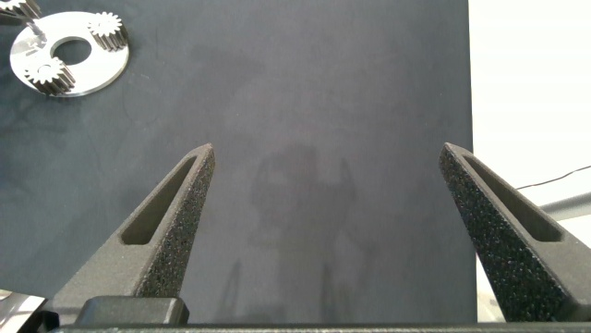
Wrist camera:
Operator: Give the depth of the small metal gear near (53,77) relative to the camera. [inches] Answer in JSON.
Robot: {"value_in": 13.9}
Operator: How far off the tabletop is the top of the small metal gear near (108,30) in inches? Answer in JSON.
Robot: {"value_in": 1.4}
